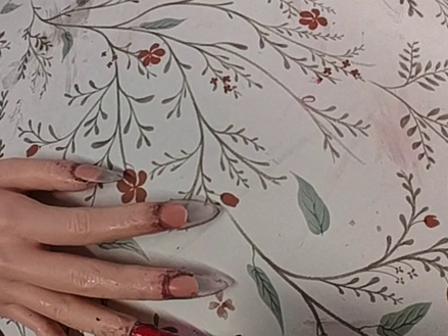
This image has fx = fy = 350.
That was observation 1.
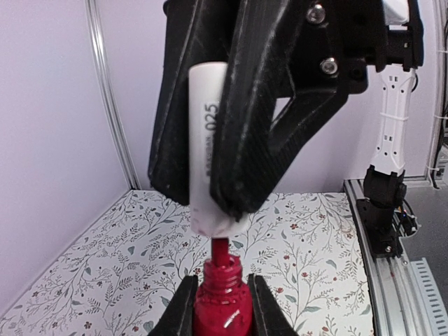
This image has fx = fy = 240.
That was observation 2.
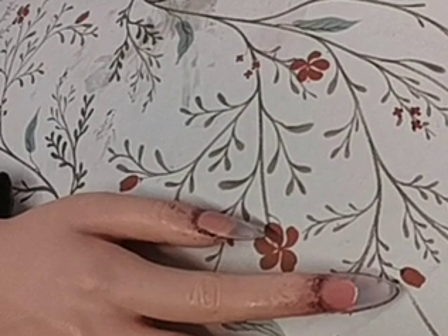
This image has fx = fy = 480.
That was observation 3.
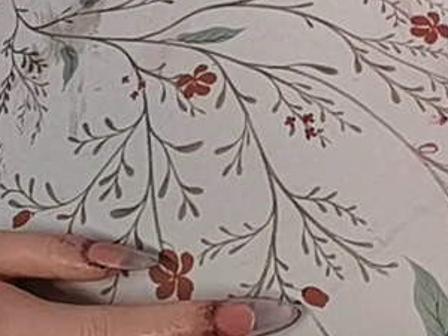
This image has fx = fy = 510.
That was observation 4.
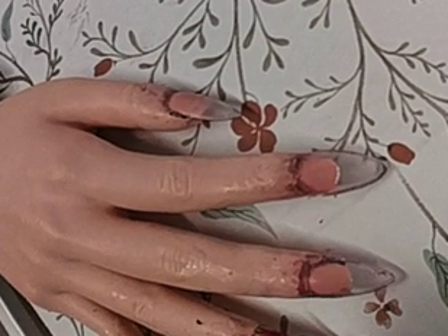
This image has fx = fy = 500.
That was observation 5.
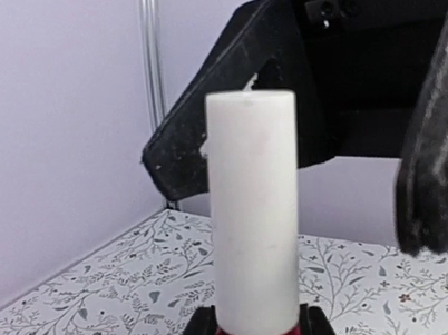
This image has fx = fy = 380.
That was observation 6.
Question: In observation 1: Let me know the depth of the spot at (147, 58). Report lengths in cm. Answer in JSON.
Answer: {"result_cm": 18}

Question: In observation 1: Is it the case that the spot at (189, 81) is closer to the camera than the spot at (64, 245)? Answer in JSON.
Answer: {"result": false}

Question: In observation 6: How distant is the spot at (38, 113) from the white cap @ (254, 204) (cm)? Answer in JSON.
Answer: {"result_cm": 66}

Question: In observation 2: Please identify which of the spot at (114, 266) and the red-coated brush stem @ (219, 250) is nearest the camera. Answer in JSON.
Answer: {"result": "red-coated brush stem @ (219, 250)"}

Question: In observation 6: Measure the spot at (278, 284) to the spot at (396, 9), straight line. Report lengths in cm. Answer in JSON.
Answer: {"result_cm": 9}

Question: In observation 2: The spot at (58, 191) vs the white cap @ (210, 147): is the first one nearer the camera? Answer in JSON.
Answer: {"result": false}

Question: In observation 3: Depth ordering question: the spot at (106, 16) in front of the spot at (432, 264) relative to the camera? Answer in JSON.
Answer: {"result": false}

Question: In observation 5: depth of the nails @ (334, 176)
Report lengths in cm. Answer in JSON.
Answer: {"result_cm": 13}

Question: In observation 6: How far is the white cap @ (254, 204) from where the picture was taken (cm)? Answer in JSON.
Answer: {"result_cm": 6}

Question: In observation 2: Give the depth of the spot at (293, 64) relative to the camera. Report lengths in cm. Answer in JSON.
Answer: {"result_cm": 8}

